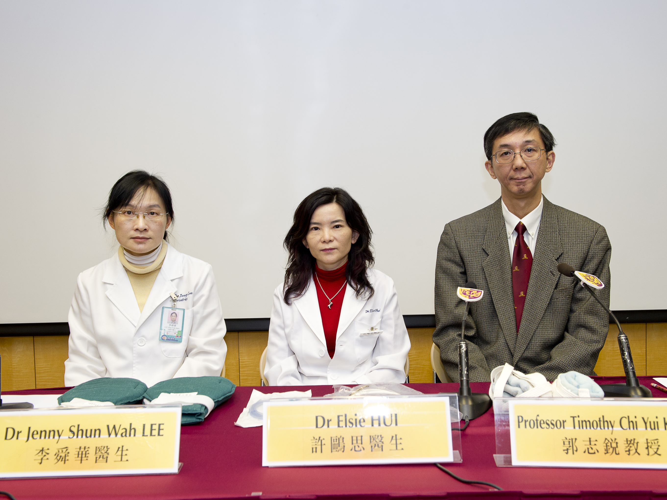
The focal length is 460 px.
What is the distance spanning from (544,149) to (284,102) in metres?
1.47

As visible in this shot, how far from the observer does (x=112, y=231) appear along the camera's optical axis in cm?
273

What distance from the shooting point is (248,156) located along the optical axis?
2684 mm

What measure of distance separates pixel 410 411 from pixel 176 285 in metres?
1.29

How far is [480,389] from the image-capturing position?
1.37 m

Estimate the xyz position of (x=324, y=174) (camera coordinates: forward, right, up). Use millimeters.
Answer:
(2722, -52, 450)

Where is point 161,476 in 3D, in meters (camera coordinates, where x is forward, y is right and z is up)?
(0.89, -0.33, -0.44)

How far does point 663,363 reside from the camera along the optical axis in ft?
9.30

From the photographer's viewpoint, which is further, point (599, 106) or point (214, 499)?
point (599, 106)

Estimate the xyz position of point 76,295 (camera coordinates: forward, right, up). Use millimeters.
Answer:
(1913, -1067, -190)

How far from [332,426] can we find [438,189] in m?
2.04

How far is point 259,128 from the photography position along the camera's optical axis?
2.68 m

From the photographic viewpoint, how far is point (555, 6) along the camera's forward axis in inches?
103

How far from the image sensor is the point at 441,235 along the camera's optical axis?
6.89 ft

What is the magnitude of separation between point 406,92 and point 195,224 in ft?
4.81

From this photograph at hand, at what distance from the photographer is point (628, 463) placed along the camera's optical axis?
88 cm

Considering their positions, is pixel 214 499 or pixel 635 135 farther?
pixel 635 135

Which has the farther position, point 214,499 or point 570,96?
point 570,96

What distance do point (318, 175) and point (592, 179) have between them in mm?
1636

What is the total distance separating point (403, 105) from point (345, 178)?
545mm

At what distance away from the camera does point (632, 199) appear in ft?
8.87
